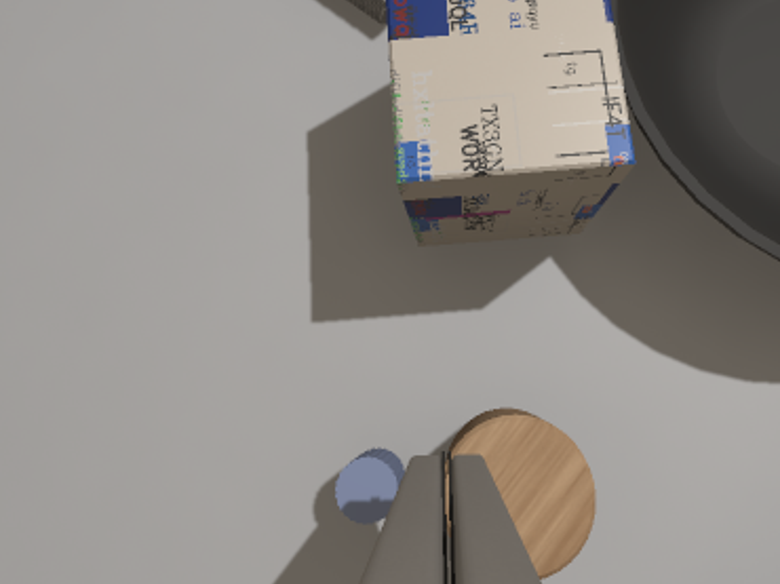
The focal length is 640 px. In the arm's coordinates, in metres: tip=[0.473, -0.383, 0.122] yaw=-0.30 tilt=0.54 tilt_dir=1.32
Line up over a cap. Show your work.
Cap: pixel (369, 485)
Going straight down, the gripper lands at: (449, 469)
Offset right in the picture ≈ -0.022 m
Offset up in the picture ≈ -0.006 m
Picture right, in the arm's axes = (cos(yaw), sin(yaw)) = (cos(-0.30), sin(-0.30)) = (0.955, -0.296)
Picture up, in the arm's axes = (-sin(yaw), cos(yaw)) = (0.296, 0.955)
Move = offset right · picture right + offset up · picture up = -0.022 · (0.955, -0.296) + (-0.006) · (0.296, 0.955) = (-0.023, 0.001) m
Goal = tip + move = (0.473, -0.383) + (-0.023, 0.001) = (0.450, -0.382) m
Length of the move = √((-0.023)² + 0.001²) = 0.023 m
Already lined up (within 0.02 m)? 0.023 ≥ 0.02, so no
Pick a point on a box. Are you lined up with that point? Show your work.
Box: pixel (504, 81)
Going straight down, the gripper lands at: (449, 469)
Offset right in the picture ≈ 0.015 m
Offset up in the picture ≈ 0.086 m
Picture right, in the arm's axes = (cos(yaw), sin(yaw)) = (cos(-0.30), sin(-0.30)) = (0.955, -0.296)
Picture up, in the arm's axes = (-sin(yaw), cos(yaw)) = (0.296, 0.955)
Move = offset right · picture right + offset up · picture up = 0.015 · (0.955, -0.296) + 0.086 · (0.296, 0.955) = (0.040, 0.078) m
Goal = tip + move = (0.473, -0.383) + (0.040, 0.078) = (0.513, -0.305) m
Length of the move = √(0.040² + 0.078²) = 0.088 m
Lined up (within 0.02 m)? 0.088 ≥ 0.02, so no
